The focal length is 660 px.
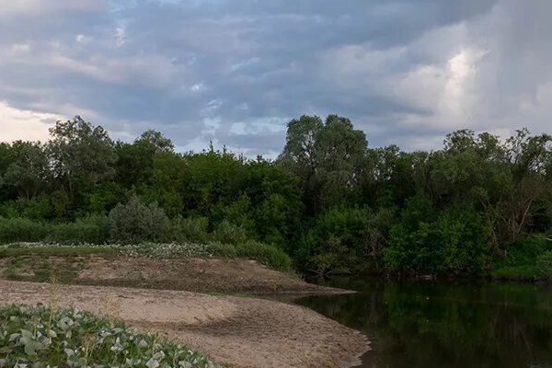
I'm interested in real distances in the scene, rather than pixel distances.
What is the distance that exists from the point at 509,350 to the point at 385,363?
492cm

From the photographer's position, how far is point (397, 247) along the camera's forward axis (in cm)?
5554

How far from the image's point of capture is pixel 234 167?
67.8 m

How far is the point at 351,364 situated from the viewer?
18.3 m

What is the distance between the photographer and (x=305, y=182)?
66.6 metres

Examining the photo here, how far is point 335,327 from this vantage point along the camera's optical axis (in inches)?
958

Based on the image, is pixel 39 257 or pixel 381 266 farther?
pixel 381 266

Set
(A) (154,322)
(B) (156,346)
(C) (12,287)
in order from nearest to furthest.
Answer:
(B) (156,346) < (A) (154,322) < (C) (12,287)

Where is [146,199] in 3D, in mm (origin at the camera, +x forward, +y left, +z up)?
(62347, 11770, -1386)

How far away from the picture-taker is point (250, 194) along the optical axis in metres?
65.4

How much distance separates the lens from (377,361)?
18902mm

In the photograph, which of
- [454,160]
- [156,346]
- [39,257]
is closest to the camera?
[156,346]

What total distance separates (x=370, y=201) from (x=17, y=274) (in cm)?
3795

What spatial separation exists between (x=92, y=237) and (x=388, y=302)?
20.2m

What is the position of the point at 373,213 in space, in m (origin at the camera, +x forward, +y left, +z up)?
(60.24, -8.90, -2.74)

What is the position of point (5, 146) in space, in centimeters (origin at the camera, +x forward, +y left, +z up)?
(7377, 2875, 400)

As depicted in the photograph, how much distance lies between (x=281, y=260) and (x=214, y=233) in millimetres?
6176

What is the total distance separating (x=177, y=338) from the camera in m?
15.1

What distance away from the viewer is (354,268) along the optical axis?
57870mm

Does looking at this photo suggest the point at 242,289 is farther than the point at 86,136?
No

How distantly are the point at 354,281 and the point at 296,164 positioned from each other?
64.9 ft

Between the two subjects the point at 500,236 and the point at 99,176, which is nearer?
the point at 500,236

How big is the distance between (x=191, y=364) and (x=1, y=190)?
2609 inches
